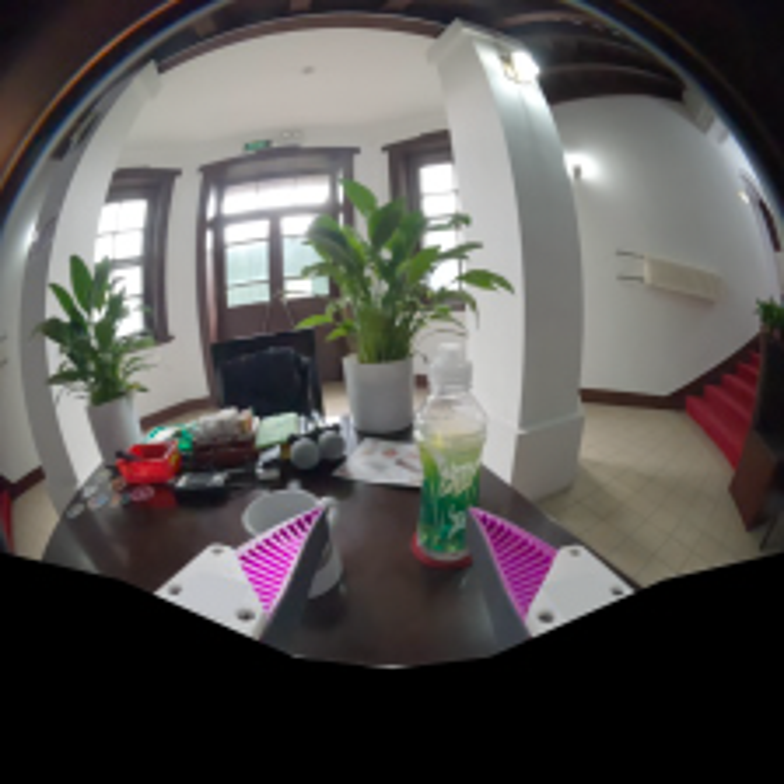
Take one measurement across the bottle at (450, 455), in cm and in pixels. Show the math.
Real size ≈ 5.3 cm
Edges: (421, 455), (481, 455)
Apparent size = 481 - 421 = 60 px
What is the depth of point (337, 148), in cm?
276.3
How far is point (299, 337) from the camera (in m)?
1.15
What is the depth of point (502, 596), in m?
0.08
